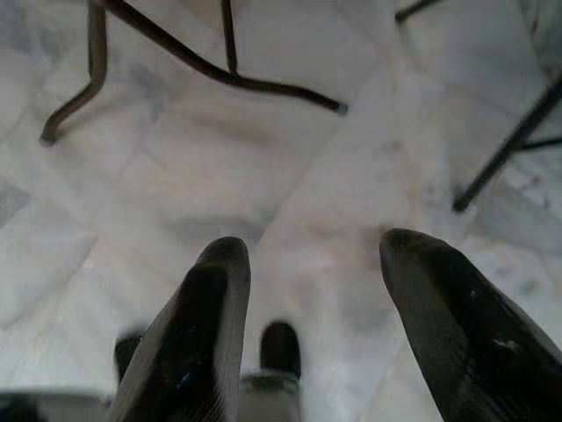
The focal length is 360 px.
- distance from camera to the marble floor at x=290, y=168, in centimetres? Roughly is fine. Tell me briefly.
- The depth of the marble floor at x=290, y=168 is 71 cm.
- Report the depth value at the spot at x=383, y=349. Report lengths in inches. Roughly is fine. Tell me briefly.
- The spot at x=383, y=349 lies at roughly 25 in from the camera.
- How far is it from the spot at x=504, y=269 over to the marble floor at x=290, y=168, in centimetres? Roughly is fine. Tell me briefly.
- The estimated distance from the marble floor at x=290, y=168 to the spot at x=504, y=269 is 44 cm.
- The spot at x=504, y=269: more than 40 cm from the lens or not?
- yes
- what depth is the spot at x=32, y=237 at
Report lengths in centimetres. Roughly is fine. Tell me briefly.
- The z-distance from the camera to the spot at x=32, y=237 is 72 cm.
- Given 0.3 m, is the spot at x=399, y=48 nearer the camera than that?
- no
